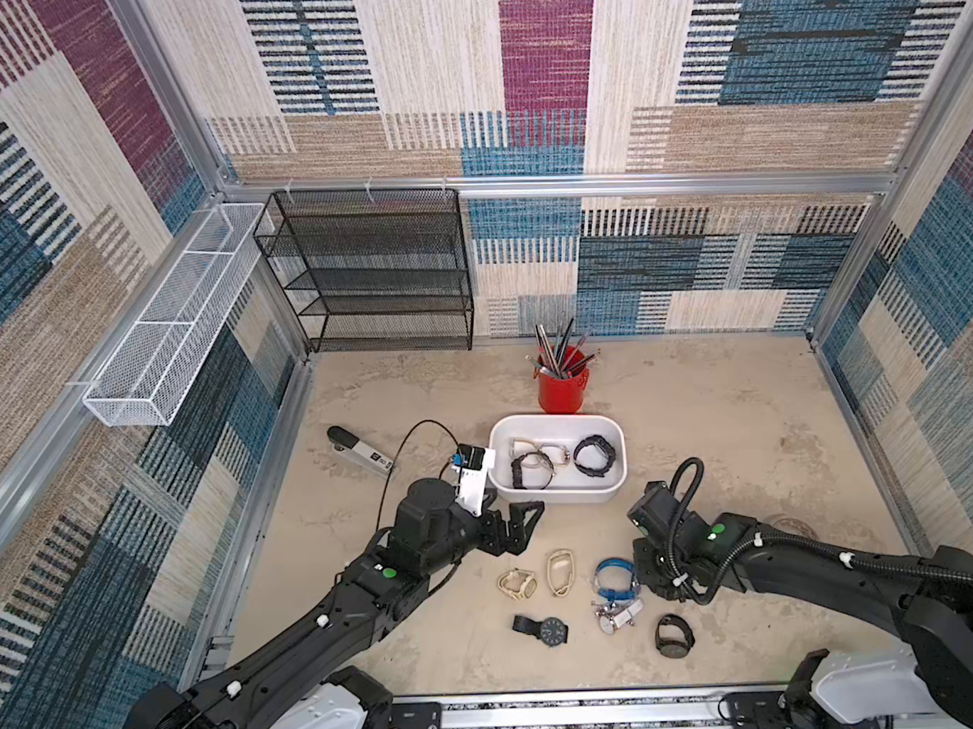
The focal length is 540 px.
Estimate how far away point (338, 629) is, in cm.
53.1
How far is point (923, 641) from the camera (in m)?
0.434
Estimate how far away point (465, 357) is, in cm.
120.3
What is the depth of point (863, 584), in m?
0.490
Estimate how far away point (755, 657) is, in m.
0.817
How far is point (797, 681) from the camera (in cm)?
68.2
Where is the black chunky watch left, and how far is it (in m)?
(517, 470), 0.962 m
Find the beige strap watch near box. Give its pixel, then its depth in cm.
(564, 455), 101.0 cm
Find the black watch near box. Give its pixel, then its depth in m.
(597, 440), 1.004 m
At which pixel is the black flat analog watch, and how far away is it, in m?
(551, 631), 0.829 m
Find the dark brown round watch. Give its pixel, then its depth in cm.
(669, 648), 79.4 cm
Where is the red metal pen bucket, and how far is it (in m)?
(563, 392), 1.096 m
